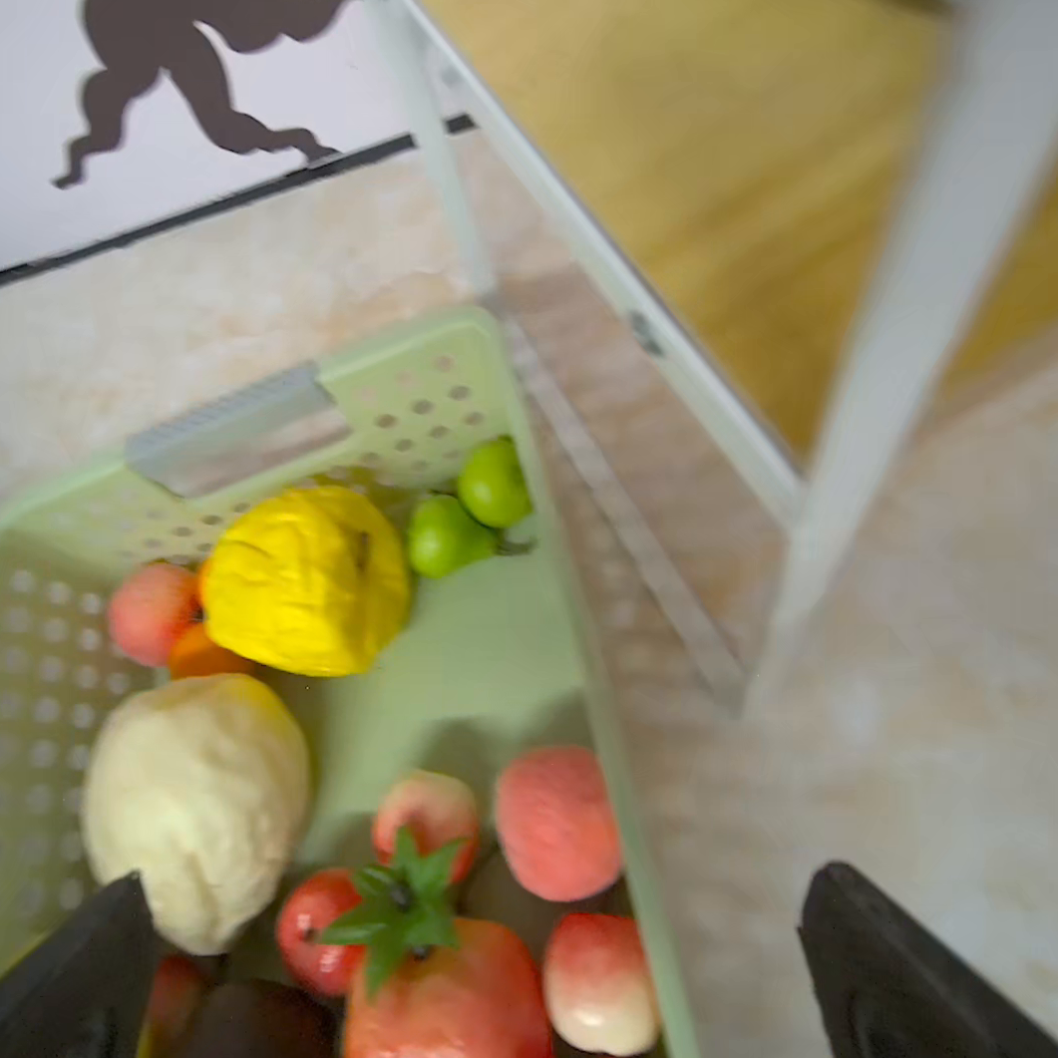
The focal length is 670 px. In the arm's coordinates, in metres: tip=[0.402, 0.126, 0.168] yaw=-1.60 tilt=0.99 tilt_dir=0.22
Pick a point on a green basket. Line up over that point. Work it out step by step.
Green basket: at (489, 679)
Going straight down, the gripper lands at: (619, 898)
Offset right in the image ≈ -0.043 m
Offset up in the image ≈ 0.068 m
Image right, in the arm's axes = (cos(yaw), sin(yaw)) = (cos(-1.60), sin(-1.60)) = (-0.029, -1.000)
Image up, in the arm's axes = (-sin(yaw), cos(yaw)) = (1.000, -0.029)
Move = offset right * image right + offset up * image up = -0.043 * (-0.029, -1.000) + 0.068 * (1.000, -0.029) = (0.069, 0.041) m
New position = tip + move = (0.402, 0.126) + (0.069, 0.041) = (0.471, 0.167) m
Length of the move = sqrt(0.069^2 + 0.041^2) = 0.080 m
Lined up already (within 0.02 m)? 0.080 >= 0.02, so no
